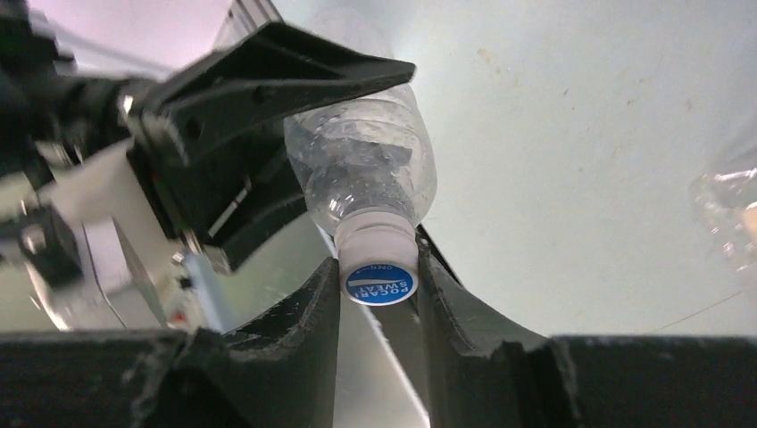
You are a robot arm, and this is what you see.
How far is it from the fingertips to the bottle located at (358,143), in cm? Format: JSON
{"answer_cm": 5.4}
